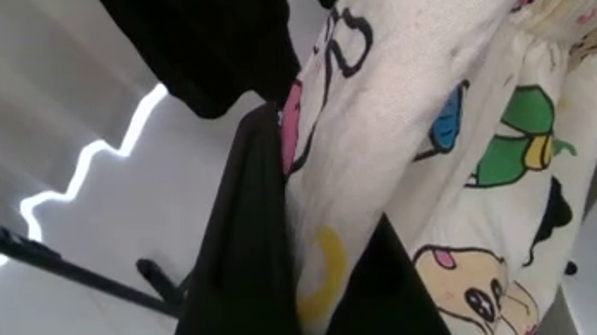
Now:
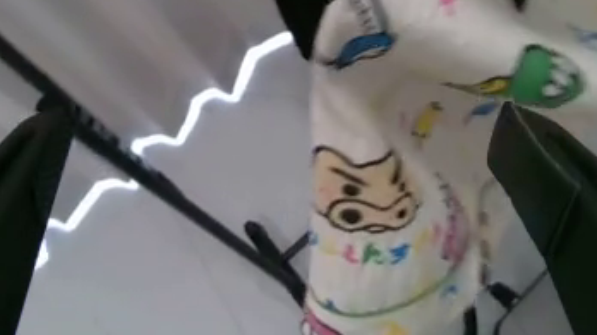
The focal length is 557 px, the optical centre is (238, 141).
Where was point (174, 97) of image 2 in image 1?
[59, 155]
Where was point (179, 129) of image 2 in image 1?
[68, 185]
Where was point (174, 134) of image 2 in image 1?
[63, 191]
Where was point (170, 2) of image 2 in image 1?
[43, 63]
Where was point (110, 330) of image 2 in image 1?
out of view
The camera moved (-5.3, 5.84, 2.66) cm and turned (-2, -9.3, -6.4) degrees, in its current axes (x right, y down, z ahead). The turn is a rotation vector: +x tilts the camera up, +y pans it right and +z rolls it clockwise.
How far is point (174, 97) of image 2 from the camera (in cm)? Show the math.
Match in image 1: (59, 155)
Lens distortion: small
Without the rotation = (59, 155) rotated by (2, 9.3, 6.4) degrees = (155, 121)
Shift in y = 121 - 97 = 24 px
Pixels from centre = 121 - 141 = -20 px
Depth = (focal length × move down - pixels from centre × move ahead) / shift = (557 × 5.84 - (-20) × 2.66) / 24 = (3252.88 - (-53.2)) / 24 = 3306.08 / 24 = 137.8 cm
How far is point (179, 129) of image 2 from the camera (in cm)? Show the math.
Match in image 1: (68, 185)
Lens distortion: small
Without the rotation = (68, 185) rotated by (2, 9.3, 6.4) degrees = (160, 151)
Shift in y = 151 - 129 = 22 px
Pixels from centre = 151 - 141 = 10 px
Depth = (focal length × move down - pixels from centre × move ahead) / shift = (557 × 5.84 - 10 × 2.66) / 22 = (3252.88 - 26.6) / 22 = 3226.28 / 22 = 146.6 cm
